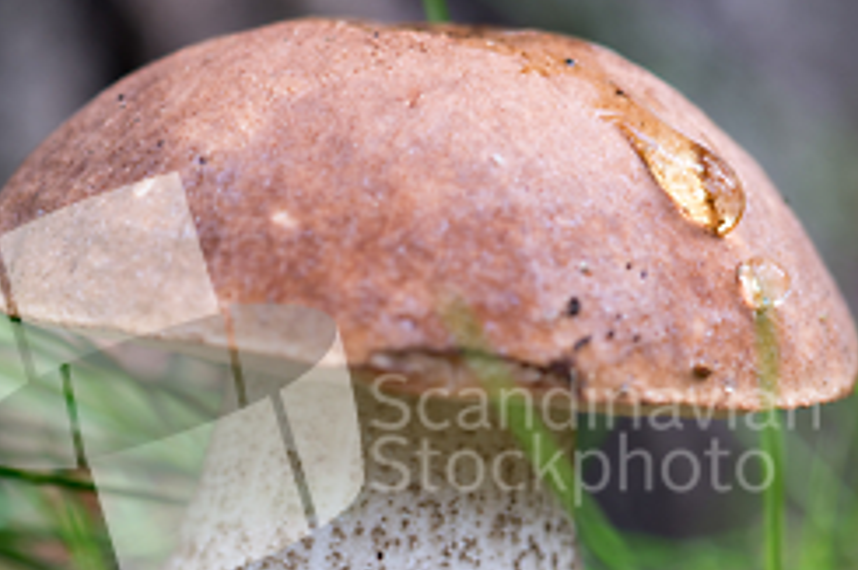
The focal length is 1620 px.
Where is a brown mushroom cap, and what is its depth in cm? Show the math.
Pixel: (457, 215)
Opposite edges: (57, 131), (842, 298)
Size in pixels = √((842 − 57)² + (298 − 131)²) = 803 px
Physical size ≈ 7.7 cm
Depth = focal length × physical size ÷ size in pixels = 1620 × 7.7 ÷ 803 = 15.5 cm
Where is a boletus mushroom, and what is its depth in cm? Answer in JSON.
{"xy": [443, 508], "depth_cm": 17.9}
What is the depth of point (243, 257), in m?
0.15
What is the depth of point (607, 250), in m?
0.15
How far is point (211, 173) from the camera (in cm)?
15.6
